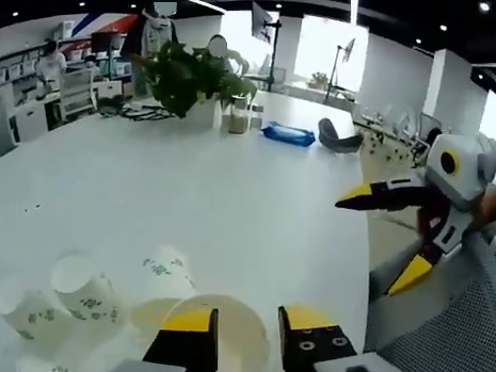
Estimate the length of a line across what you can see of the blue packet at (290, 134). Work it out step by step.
Actual size ≈ 17.4 cm
Edge pixels: (263, 128), (314, 141)
Size in the image = sqrt((314 - 263)^2 + (141 - 128)^2) = 53 px
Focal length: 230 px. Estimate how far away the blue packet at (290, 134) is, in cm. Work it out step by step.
Depth = focal length * actual size / size in the image = 230 * 17.4 / 53 = 75.5 cm
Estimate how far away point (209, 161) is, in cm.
54.3
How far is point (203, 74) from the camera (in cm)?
58.1
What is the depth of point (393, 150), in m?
3.74
